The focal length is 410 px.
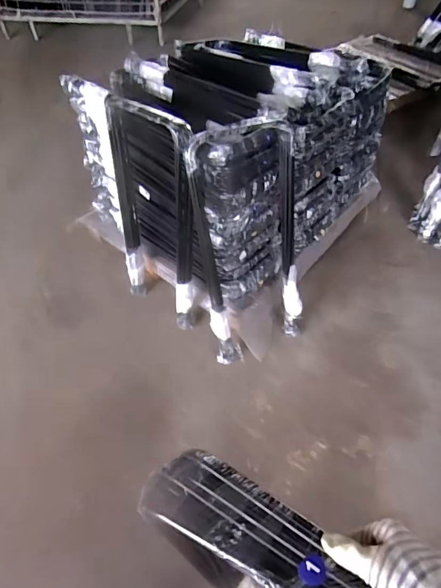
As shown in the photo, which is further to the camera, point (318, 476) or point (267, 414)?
point (267, 414)

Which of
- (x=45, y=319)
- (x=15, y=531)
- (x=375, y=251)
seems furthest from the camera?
(x=375, y=251)

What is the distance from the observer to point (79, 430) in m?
1.523

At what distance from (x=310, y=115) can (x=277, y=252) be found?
0.542 metres

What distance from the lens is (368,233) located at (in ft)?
7.204

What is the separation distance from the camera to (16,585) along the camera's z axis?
1273 millimetres

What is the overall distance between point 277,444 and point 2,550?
95.0 centimetres

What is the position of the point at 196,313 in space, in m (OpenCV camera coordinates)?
(-0.103, 0.087, 1.799)

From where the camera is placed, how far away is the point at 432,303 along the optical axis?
1787 millimetres

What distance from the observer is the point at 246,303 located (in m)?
1.704

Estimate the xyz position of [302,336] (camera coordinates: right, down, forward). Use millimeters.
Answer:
(349, 182, 1758)

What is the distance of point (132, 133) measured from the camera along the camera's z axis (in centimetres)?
146.8

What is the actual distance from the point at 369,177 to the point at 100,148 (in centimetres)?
136.1

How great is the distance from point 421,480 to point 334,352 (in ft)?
1.787

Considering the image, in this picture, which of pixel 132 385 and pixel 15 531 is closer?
pixel 15 531

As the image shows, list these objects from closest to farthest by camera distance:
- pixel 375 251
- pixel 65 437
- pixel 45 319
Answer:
pixel 65 437, pixel 45 319, pixel 375 251

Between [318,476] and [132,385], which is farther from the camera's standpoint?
[132,385]

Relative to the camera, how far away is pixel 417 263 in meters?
2.052

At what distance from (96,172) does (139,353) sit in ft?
2.733

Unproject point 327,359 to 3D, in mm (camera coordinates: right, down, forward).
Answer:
(437, 266, 1687)

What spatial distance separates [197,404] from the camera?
1587mm

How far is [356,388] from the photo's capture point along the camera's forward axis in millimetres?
1596

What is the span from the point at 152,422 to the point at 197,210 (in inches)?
31.47
